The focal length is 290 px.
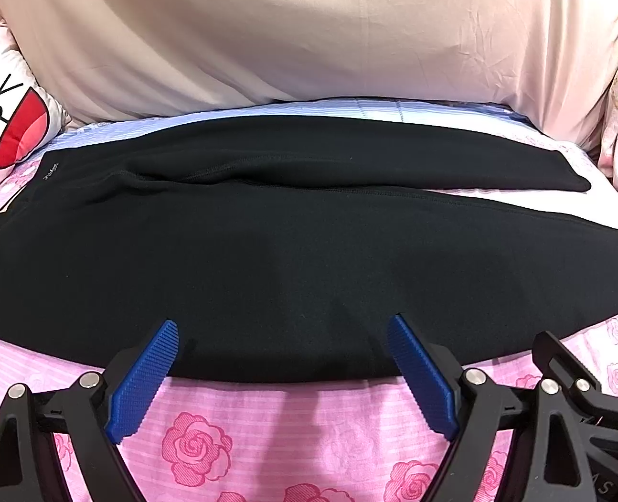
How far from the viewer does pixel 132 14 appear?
0.278 metres

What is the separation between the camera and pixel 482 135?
349 millimetres

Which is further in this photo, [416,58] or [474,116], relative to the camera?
[474,116]

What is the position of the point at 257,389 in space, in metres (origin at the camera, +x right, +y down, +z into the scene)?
(-0.025, 0.071, 0.137)

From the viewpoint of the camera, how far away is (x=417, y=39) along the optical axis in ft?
1.059

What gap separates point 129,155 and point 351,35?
1.113 ft

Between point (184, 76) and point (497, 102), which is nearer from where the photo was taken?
point (184, 76)

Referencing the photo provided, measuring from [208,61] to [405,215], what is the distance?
1.241 ft

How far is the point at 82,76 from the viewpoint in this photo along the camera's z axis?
351 mm

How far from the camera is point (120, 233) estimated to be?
212 mm

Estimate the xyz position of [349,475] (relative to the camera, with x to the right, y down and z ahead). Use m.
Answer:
(0.021, 0.103, 0.105)

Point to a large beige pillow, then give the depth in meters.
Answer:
(283, 21), 0.301 meters

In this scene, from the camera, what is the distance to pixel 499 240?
0.700 ft

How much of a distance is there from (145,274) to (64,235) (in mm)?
120

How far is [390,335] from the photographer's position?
11.8 cm

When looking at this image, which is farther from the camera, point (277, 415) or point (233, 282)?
point (233, 282)

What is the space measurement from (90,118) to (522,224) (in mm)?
747

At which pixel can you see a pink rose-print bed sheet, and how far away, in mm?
(263, 445), 115 mm

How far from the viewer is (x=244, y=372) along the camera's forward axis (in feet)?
0.469
